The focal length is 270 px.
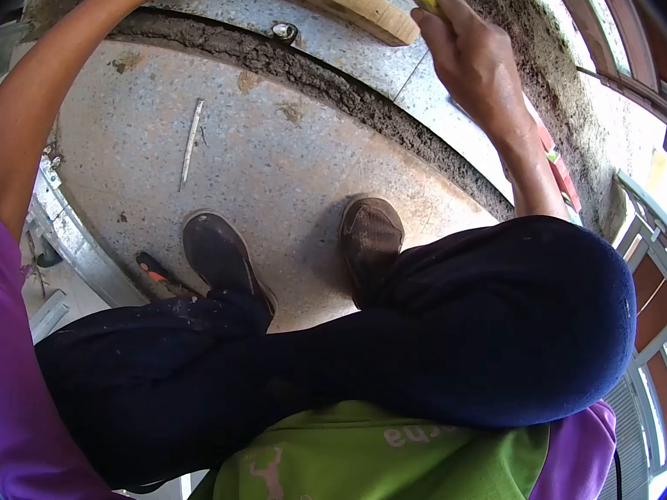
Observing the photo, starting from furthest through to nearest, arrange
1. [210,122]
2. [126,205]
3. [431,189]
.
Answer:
[431,189] → [126,205] → [210,122]

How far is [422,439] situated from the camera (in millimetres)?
165

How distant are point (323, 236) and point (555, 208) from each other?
1.183 ft

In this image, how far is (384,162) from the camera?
0.39m

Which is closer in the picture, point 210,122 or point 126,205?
point 210,122

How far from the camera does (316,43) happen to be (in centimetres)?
26.4

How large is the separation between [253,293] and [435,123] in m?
0.41

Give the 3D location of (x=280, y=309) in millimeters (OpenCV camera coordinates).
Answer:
(-115, 131, 561)

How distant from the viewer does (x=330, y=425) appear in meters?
0.21

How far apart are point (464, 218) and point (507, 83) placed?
379 mm

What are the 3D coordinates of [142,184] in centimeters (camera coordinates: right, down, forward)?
(-29.0, -10.3, 31.7)

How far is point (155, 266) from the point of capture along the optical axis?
1.329 ft

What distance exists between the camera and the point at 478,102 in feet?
0.53

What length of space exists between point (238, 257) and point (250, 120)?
20.3cm

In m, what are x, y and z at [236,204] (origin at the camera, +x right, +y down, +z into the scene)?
(-0.149, -0.071, 0.384)

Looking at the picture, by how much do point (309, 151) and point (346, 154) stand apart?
0.05 metres

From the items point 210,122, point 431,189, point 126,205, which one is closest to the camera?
point 210,122

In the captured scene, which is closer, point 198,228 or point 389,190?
point 198,228

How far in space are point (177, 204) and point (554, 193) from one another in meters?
0.50

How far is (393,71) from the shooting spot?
1.002 ft

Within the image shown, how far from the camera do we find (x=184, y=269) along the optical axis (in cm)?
44.1

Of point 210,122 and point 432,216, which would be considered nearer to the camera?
point 210,122

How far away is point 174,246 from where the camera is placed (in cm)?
40.4
